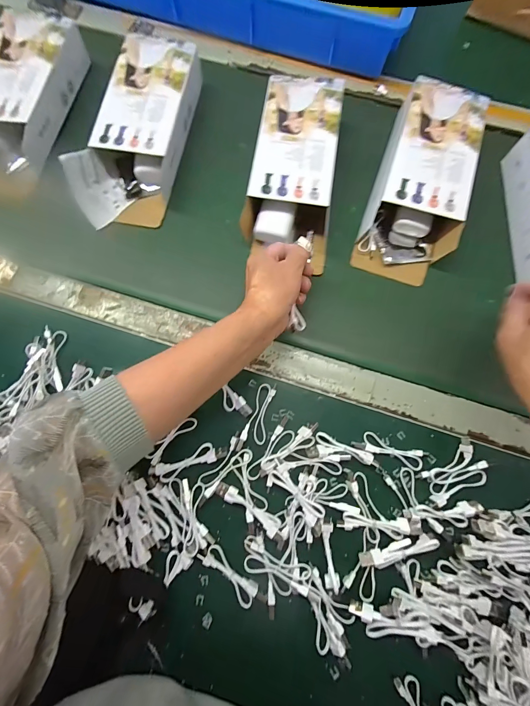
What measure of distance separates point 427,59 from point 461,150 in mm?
258

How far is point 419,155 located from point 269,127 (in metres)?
0.19

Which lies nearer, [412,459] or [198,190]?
[412,459]

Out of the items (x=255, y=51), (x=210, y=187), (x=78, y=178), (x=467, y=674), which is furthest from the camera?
(x=255, y=51)

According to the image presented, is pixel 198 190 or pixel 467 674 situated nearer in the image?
pixel 467 674

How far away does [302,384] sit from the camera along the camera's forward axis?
0.36 meters

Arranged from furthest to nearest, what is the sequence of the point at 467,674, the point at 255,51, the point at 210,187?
the point at 255,51, the point at 210,187, the point at 467,674

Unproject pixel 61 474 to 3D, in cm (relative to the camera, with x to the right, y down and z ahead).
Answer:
(-13.5, 8.1, 20.7)

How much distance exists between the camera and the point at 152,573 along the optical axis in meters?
0.31

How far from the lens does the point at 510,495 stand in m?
0.33

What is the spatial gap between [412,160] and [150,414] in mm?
411

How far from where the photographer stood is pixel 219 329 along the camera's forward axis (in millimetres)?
277

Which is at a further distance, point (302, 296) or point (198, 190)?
point (198, 190)

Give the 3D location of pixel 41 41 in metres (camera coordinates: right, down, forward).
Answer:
(-0.295, -0.411, 0.412)

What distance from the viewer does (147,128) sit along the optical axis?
39.2 cm

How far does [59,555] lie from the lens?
7.65 inches

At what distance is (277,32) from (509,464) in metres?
0.68

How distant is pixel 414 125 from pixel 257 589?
0.55 m

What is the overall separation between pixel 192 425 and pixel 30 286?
0.28 metres

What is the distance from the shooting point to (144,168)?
1.324ft

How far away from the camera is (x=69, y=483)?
0.684ft

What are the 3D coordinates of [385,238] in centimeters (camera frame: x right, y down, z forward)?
(15.9, -15.2, 41.3)

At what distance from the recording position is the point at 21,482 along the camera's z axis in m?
0.20
